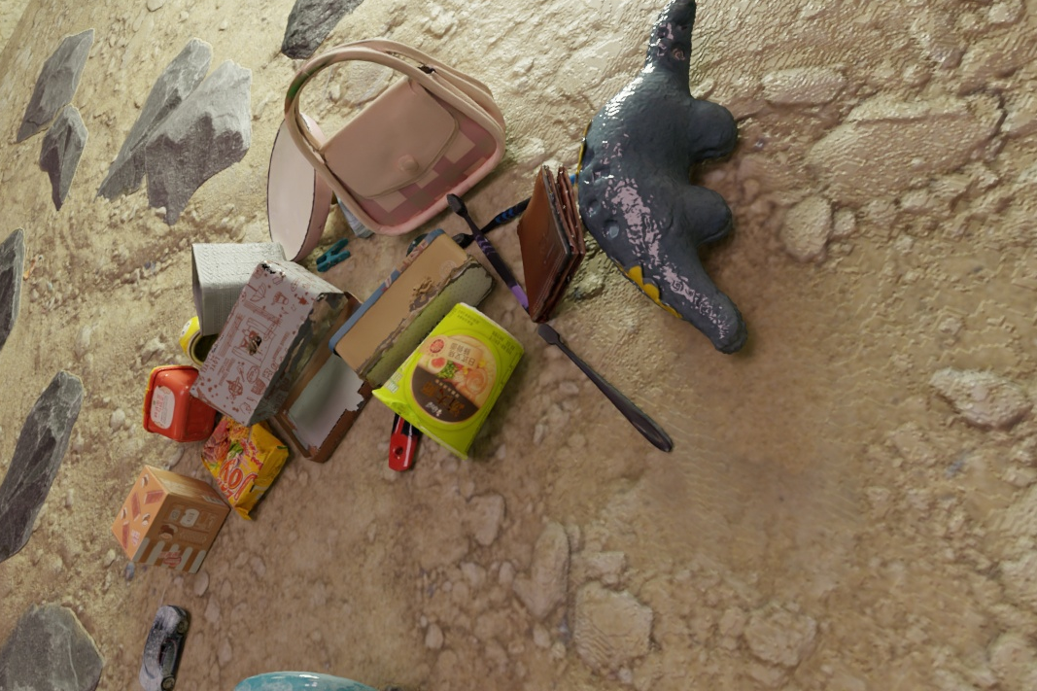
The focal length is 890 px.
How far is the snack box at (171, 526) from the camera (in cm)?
109.1
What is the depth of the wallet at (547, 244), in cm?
83.7
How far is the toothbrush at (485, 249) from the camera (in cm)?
92.5
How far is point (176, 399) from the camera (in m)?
1.128
